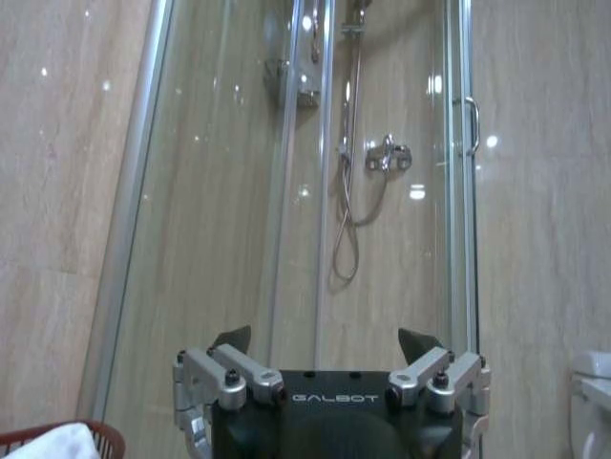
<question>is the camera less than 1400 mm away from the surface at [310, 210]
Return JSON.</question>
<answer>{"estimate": true}</answer>
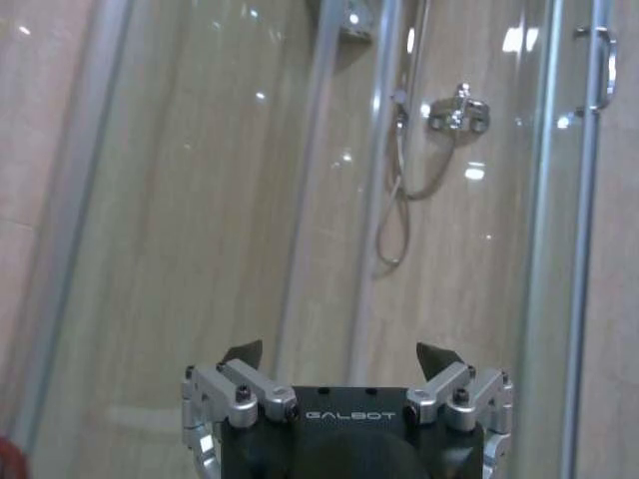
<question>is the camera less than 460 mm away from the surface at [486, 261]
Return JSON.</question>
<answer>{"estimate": false}</answer>
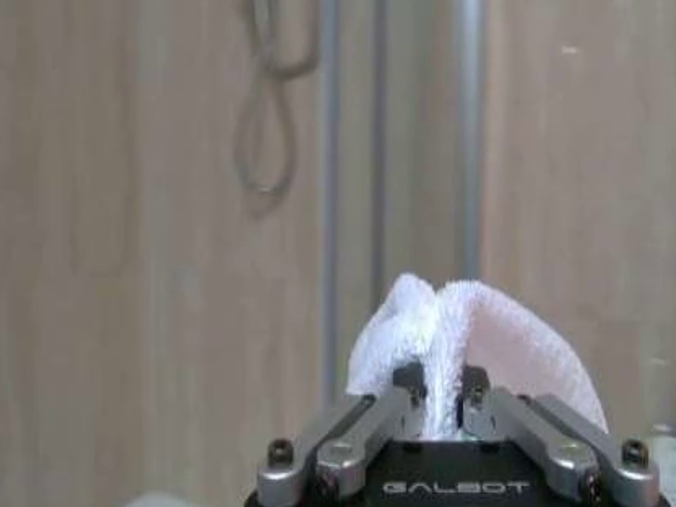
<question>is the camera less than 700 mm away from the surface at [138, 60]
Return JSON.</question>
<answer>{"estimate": false}</answer>
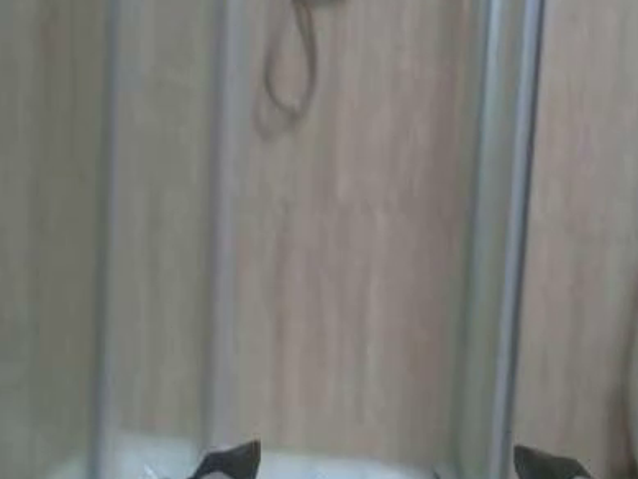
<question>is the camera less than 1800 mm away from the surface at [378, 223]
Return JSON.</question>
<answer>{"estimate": true}</answer>
